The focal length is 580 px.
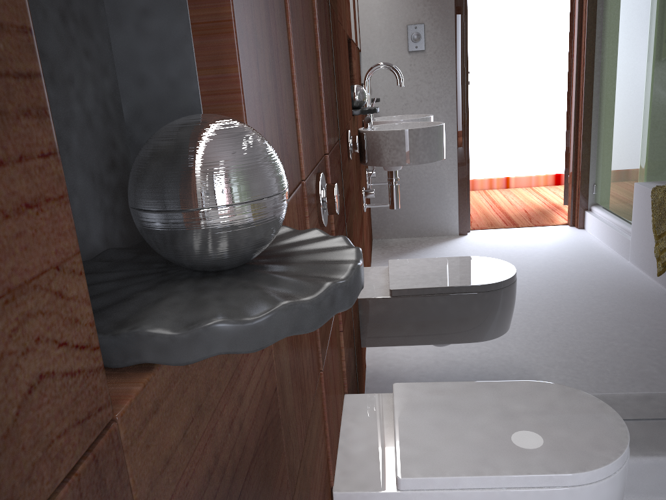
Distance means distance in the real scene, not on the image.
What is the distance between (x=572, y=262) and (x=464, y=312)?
1.00 ft

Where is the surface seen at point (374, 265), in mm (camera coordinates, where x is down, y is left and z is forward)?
(41, -112, 1534)

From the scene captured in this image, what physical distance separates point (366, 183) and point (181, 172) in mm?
1162

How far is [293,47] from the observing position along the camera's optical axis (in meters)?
0.81

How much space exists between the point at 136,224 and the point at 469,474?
81 cm

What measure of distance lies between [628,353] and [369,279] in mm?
721

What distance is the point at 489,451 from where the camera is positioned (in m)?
1.03

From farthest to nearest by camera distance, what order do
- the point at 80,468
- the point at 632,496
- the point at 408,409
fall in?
the point at 632,496, the point at 408,409, the point at 80,468

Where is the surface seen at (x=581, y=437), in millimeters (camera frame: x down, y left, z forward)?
(341, -454, 1052)

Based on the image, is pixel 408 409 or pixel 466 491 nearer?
pixel 466 491

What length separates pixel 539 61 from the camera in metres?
1.36

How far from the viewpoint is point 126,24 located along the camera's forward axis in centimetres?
52

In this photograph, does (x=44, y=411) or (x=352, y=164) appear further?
(x=352, y=164)

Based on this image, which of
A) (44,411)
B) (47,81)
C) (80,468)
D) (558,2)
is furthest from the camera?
(558,2)

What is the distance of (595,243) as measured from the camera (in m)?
1.47

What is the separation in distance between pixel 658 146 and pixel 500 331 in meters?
0.60

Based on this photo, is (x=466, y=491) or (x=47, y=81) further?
(x=466, y=491)

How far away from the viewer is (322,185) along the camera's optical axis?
1005 millimetres

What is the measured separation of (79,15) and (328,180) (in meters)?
0.74

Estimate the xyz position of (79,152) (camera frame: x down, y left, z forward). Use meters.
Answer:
(-0.08, 0.20, 0.46)

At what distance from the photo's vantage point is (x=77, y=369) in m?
0.23

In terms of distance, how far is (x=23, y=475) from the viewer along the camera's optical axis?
0.63ft

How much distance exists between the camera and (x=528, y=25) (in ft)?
4.39
